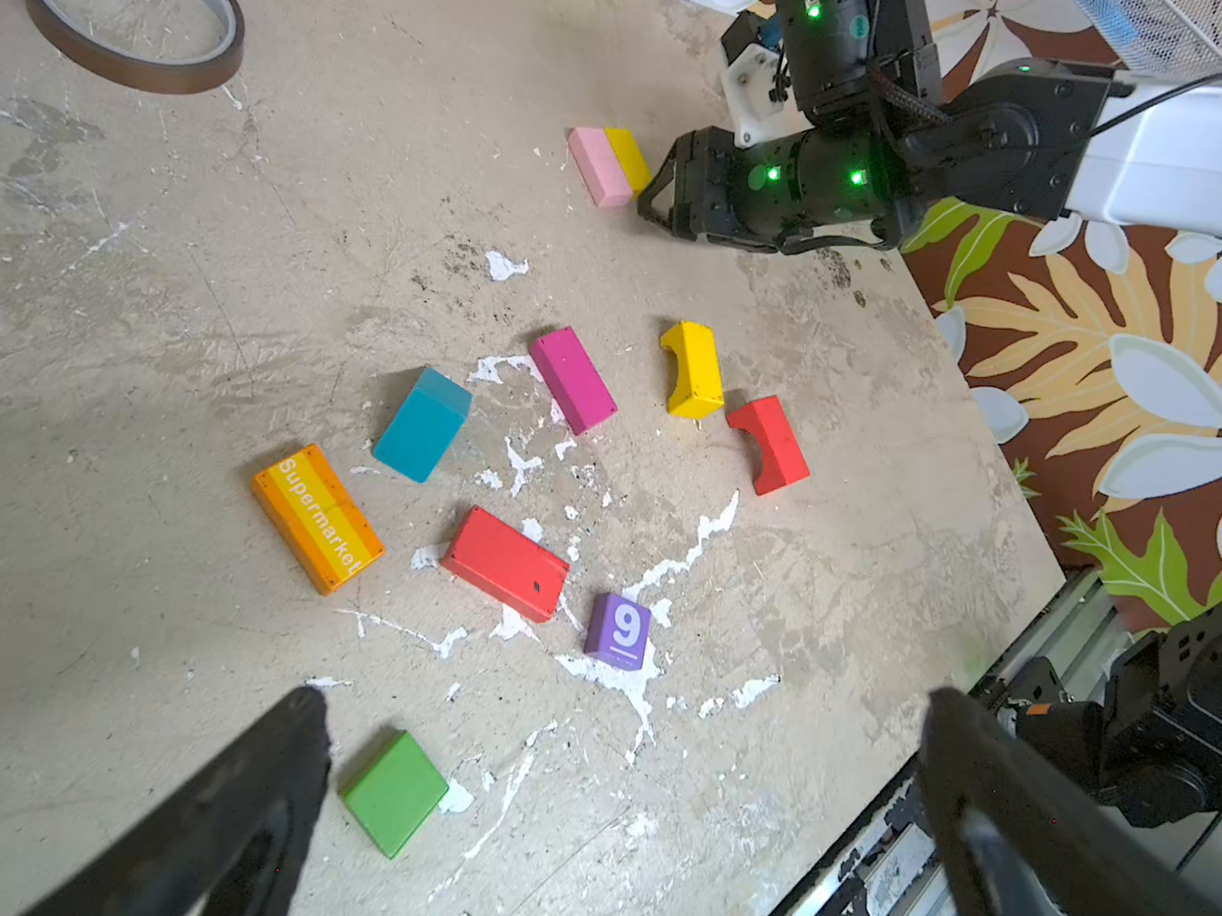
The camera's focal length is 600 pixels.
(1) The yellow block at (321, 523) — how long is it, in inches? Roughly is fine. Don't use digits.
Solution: two inches
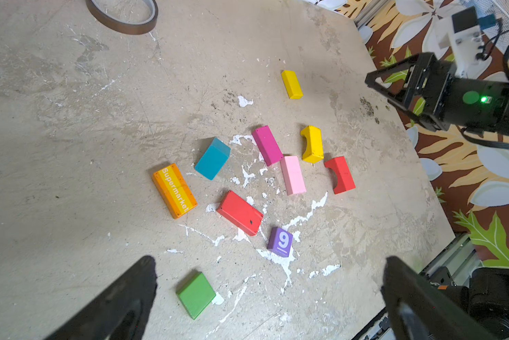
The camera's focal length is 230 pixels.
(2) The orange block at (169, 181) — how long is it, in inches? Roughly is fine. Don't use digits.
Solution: two inches
